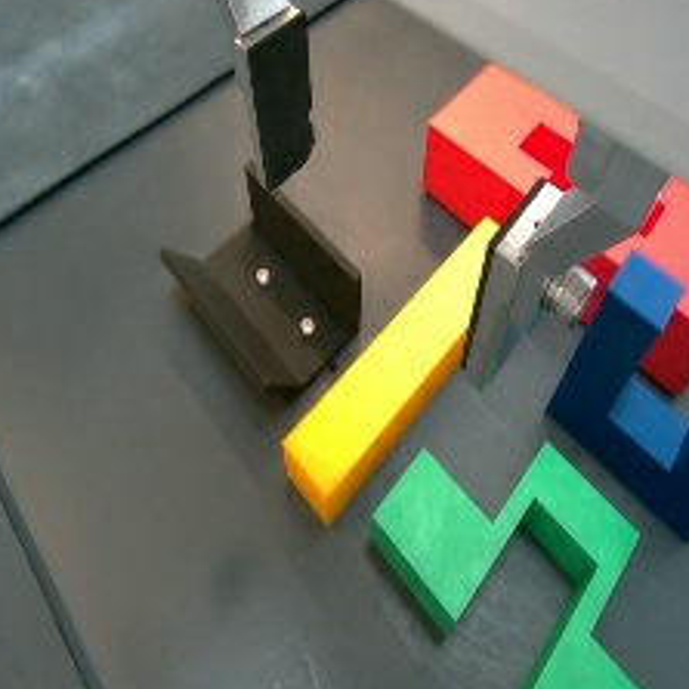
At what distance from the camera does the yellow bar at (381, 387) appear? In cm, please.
Approx. 29.4 cm
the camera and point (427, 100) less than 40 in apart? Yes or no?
Yes
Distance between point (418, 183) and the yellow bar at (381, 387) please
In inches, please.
Approx. 7.4 in
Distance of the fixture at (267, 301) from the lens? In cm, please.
Approx. 36.4 cm
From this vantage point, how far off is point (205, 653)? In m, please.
Approx. 0.265 m
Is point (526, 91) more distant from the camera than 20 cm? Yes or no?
Yes
